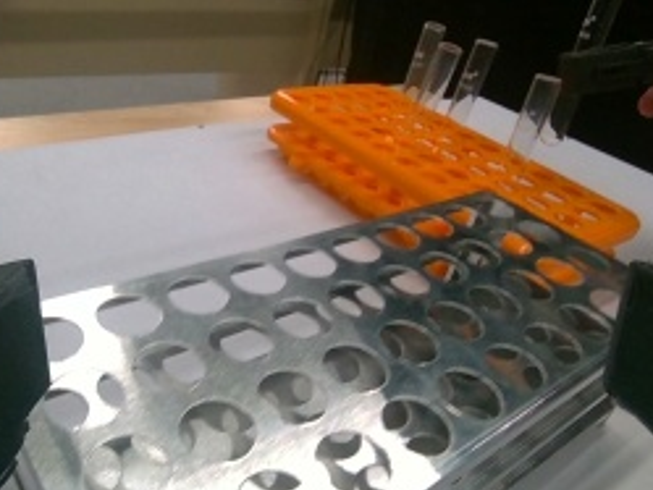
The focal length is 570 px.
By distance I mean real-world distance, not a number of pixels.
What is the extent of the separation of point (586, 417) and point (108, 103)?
1.598 metres

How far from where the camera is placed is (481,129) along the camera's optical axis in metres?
0.619

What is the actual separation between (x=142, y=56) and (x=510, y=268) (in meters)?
1.564

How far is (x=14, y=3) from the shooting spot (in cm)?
130.1

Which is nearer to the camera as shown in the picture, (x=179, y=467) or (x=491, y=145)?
(x=179, y=467)

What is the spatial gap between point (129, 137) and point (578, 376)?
36.3cm

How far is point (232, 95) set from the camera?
72.22 inches

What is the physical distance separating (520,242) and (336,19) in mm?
1757

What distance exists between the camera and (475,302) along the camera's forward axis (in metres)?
0.206

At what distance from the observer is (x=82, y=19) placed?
1421mm

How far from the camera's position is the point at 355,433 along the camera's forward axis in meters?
0.143

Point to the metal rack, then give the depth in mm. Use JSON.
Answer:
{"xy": [300, 389], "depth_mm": 151}

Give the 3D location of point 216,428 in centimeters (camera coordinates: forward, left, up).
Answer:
(13.3, 2.7, -4.4)

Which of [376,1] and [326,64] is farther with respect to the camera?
[326,64]

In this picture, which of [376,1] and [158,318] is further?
[376,1]

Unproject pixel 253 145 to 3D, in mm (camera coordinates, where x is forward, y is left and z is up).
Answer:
(468, 61, 81)

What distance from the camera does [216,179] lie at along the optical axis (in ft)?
1.328

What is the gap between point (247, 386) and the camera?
0.482ft
